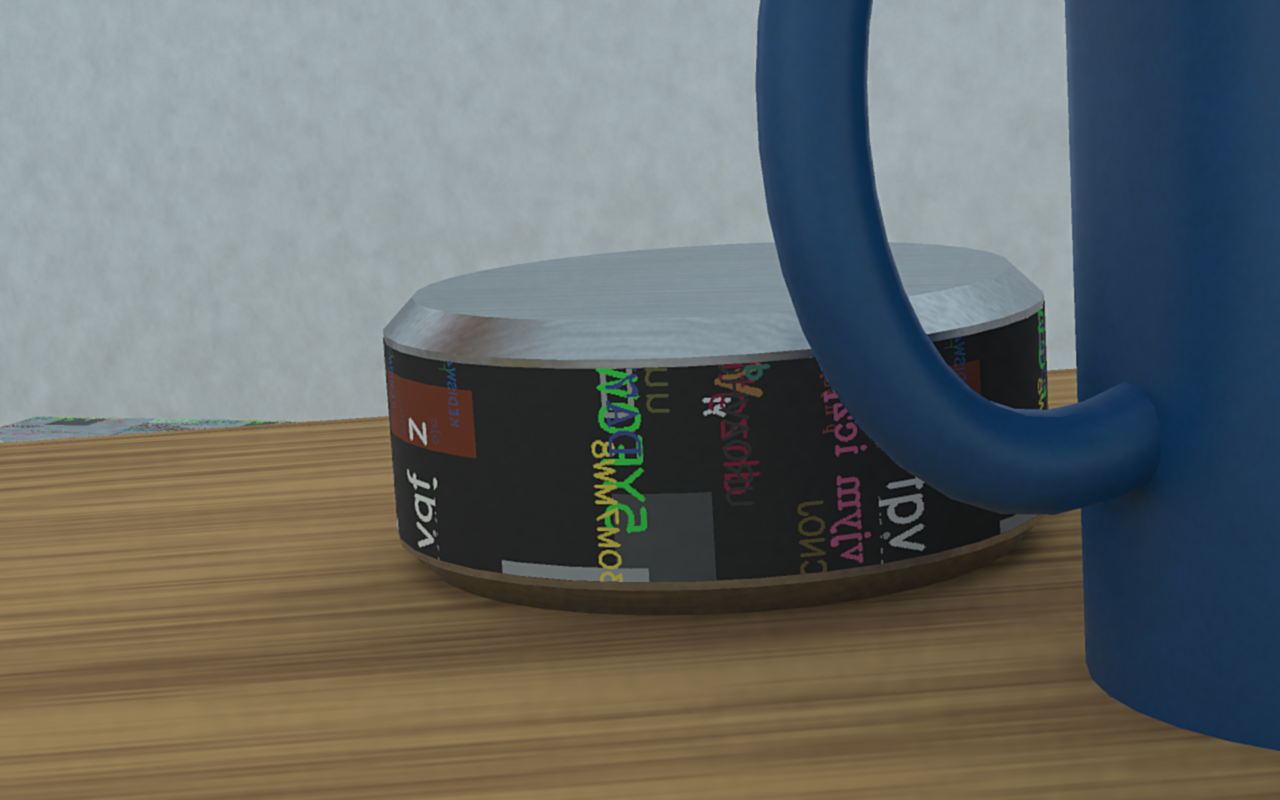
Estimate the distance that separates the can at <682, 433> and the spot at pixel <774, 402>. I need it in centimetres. Approximately 1 centimeter
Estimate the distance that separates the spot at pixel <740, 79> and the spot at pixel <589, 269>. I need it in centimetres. Approximately 366 centimeters
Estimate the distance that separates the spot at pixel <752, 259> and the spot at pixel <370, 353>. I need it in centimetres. Approximately 426 centimeters
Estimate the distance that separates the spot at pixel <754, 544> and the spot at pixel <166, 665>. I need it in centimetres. Approximately 7 centimeters
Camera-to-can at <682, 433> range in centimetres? Approximately 29 centimeters
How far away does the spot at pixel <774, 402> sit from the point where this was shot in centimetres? Approximately 29 centimeters
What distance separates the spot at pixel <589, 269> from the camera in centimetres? Approximately 34 centimeters
